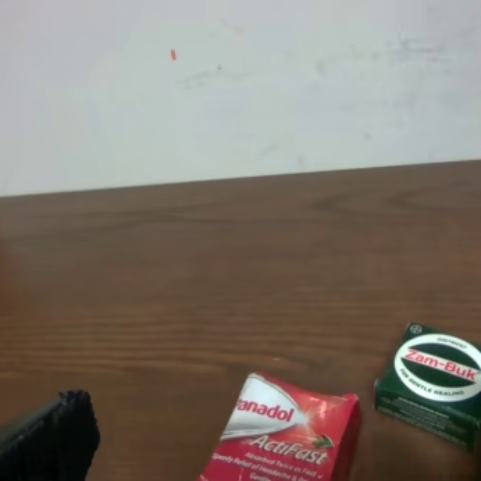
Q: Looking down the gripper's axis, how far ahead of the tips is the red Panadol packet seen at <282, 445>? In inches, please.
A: Roughly 3.7 inches.
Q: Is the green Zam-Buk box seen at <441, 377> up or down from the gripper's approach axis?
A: In the end effector's frame, the vertical direction toward the green Zam-Buk box seen at <441, 377> is down.
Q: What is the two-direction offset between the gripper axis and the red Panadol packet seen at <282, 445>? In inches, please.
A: Shift 0.2 inches to the left and 4.7 inches down.
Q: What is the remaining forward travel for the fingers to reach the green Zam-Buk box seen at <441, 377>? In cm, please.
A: Roughly 13.9 centimetres.
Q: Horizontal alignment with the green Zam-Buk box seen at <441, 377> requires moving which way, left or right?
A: From what I can see, right.
